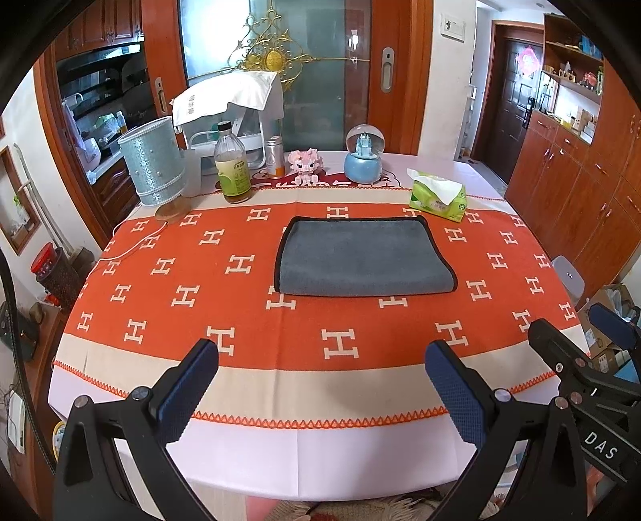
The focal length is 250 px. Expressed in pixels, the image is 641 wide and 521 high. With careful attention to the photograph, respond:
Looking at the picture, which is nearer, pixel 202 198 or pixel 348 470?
pixel 348 470

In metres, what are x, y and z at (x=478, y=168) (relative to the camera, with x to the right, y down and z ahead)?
(2.037, -1.314, 2.460)

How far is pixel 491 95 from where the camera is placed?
1917mm

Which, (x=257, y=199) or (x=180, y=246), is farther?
(x=257, y=199)

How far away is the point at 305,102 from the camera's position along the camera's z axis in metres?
0.69

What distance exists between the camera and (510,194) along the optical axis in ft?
5.71

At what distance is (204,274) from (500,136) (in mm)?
3503

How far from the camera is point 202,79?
0.57 meters

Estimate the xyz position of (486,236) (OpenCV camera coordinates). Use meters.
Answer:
(0.395, -0.082, 0.481)

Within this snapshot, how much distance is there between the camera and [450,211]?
49.4 cm

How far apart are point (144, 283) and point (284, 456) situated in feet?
1.32

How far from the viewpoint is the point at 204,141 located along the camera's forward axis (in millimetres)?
577

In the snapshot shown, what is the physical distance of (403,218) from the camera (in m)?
0.48

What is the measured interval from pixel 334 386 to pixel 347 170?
518 millimetres

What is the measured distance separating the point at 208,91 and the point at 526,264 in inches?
35.74

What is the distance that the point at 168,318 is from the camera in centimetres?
35.6

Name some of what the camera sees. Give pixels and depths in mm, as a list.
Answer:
- orange tablecloth (200, 289): 396 mm
- teal lamp (154, 168): 406 mm
- can (276, 156): 597 mm
- bottle (232, 168): 490 mm
- green tissue pack (437, 196): 479 mm
- blue snow globe (363, 160): 567 mm
